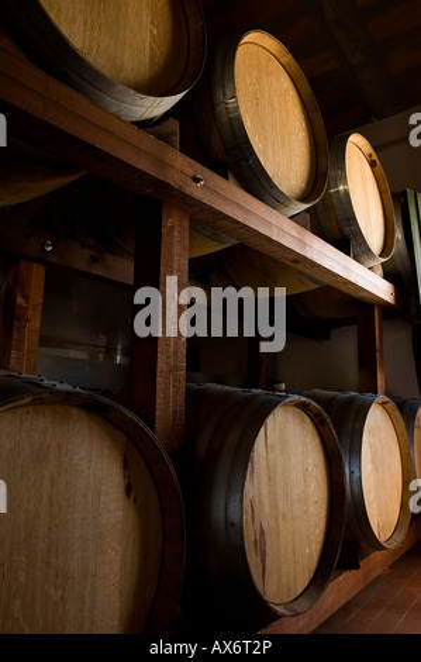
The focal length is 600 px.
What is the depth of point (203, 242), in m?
2.10
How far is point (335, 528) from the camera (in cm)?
194.0
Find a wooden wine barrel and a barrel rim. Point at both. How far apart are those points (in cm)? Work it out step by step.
Wooden wine barrel: at (262, 497), depth ≈ 168.5 cm
Barrel rim: at (235, 483), depth ≈ 156.0 cm
Gap in the image plane ≈ 10.7 cm
Depth gap = 168.5 − 156.0 = 12.5 cm
Straight-line distance = √(gap in the image plane² + depth gap²) = √(10.7² + 12.5²) = 16.5 cm
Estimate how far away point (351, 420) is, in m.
2.35
